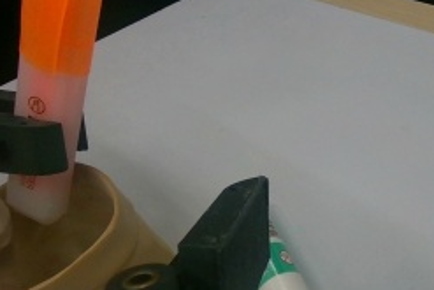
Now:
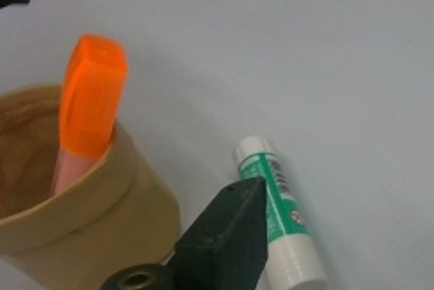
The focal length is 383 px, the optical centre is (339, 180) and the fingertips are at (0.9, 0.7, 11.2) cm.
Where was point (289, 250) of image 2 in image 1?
[282, 288]
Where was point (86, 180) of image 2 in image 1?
[98, 247]
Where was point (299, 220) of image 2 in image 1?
[288, 259]
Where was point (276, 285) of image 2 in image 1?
out of view
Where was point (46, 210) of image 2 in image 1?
[66, 276]
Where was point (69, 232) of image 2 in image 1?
out of view
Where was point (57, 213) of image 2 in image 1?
[74, 278]
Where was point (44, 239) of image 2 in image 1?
out of view
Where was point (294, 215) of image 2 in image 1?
[283, 255]
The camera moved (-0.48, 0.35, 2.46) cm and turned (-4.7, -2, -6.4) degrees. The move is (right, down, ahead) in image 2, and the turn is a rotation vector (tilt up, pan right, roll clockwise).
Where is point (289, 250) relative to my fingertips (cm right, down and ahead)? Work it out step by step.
In image 1: (282, 288)
Lens distortion: small
Corrected for the turn = (282, 288) rotated by (4.7, 2, 6.4) degrees = (287, 248)
Parallax in x = 287 - 289 = -2 px, too small to triangulate
Estimated depth: about 17.4 cm
Right of the camera = (x - centre x) * depth / focal length = (289 - 339) * 17.4 / 383 = -2.3 cm
Down from the camera = (y - centre y) * depth / focal length = (250 - 180) * 17.4 / 383 = 3.2 cm
From the fingertips = (right, down, depth) - fingertips = (-2.3, 3.2, 17.4) - (0.9, 0.7, 11.2) = (-3.2, 2.5, 6.2) cm
Between the fingers? no
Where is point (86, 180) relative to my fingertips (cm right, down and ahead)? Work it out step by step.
In image 1: (98, 247)
Lens distortion: small
Corrected for the turn = (98, 247) rotated by (4.7, 2, 6.4) degrees = (114, 188)
Parallax in x = 114 - 86 = 28 px
Pixels from centre = 114 - 339 = -225 px
Depth = (focal length * move right - pixels from centre * move ahead) / parallax = (383 * (-0.48) - (-225) * 2.46) / 28 = (-183.84 - (-553.5)) / 28 = 369.66 / 28 = 13.2 cm
Right of the camera = (x - centre x) * depth / focal length = (86 - 339) * 13.2 / 383 = -8.7 cm
Down from the camera = (y - centre y) * depth / focal length = (180 - 180) * 13.2 / 383 = 0.0 cm
From the fingertips = (right, down, depth) - fingertips = (-8.7, 0.0, 13.2) - (0.9, 0.7, 11.2) = (-9.6, -0.7, 2.0) cm
Between the fingers? no
